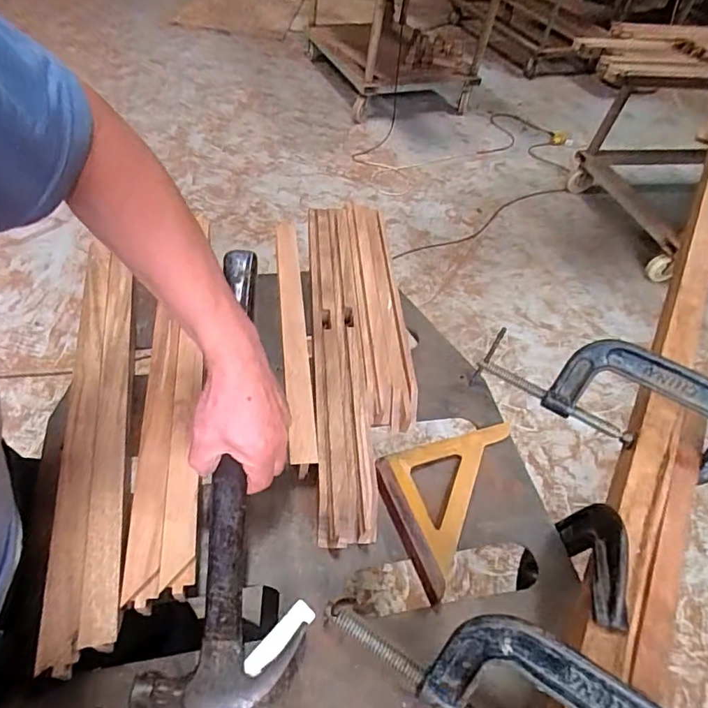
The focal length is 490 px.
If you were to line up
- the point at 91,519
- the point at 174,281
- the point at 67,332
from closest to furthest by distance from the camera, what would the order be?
1. the point at 174,281
2. the point at 91,519
3. the point at 67,332

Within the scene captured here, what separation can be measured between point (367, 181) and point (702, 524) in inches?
70.42

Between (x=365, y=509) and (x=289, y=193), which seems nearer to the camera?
(x=365, y=509)

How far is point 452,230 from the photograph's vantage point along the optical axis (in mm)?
2152

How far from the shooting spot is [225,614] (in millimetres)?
394

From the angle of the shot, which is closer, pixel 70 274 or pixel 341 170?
pixel 70 274

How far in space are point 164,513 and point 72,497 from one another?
8.6cm

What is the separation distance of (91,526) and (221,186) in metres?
2.077

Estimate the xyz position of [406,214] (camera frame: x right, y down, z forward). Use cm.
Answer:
(22.5, -62.0, 219.3)

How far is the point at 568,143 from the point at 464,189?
590mm

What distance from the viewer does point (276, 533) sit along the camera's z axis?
0.479 metres

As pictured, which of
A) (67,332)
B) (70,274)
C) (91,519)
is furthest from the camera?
(70,274)

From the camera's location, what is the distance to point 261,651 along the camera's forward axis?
0.418 meters

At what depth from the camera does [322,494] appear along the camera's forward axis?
0.478 m

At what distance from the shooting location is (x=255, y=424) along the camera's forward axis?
410mm

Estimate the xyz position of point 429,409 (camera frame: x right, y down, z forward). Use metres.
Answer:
(0.088, 0.065, 0.598)

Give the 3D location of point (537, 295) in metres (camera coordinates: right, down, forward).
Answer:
(0.692, -0.226, 1.926)

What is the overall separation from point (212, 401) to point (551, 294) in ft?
5.804

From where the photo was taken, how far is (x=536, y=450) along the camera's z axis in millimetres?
1533

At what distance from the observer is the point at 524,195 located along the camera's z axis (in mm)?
2267

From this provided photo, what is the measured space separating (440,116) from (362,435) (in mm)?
2475

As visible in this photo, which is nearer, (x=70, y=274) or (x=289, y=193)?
(x=70, y=274)

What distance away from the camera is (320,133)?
2595 millimetres
